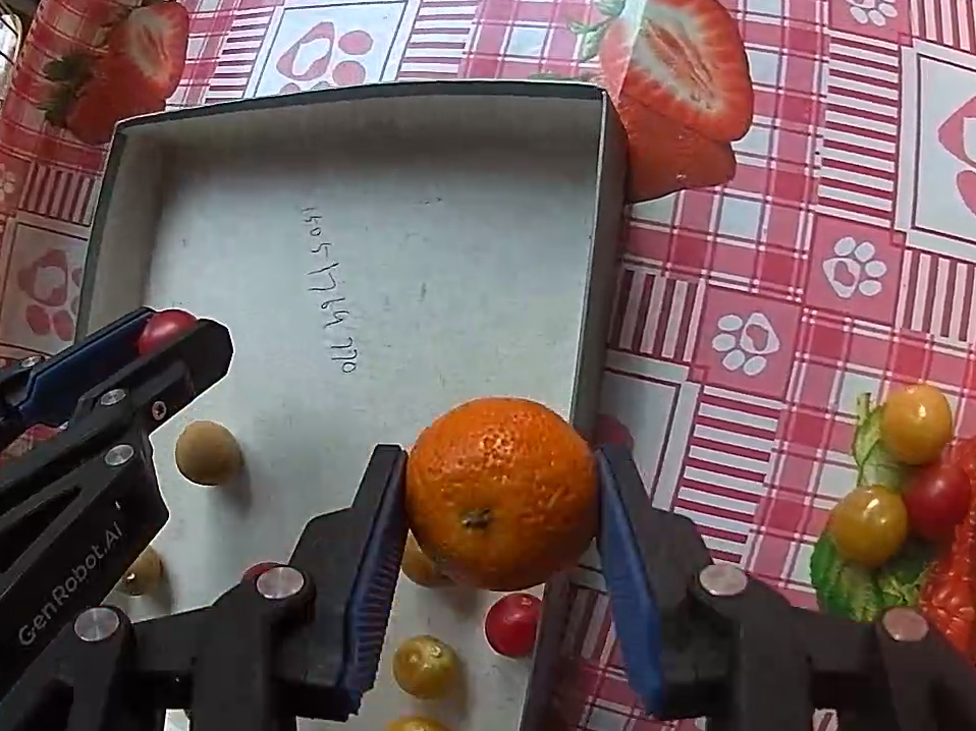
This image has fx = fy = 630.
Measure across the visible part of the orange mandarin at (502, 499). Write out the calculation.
Actual span ~ 3.5 cm
Endpoints: (502, 396), (502, 592)
Span in the image = 592 - 396 = 196 px
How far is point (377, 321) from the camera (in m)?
0.20
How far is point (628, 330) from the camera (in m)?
0.18
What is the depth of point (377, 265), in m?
0.20
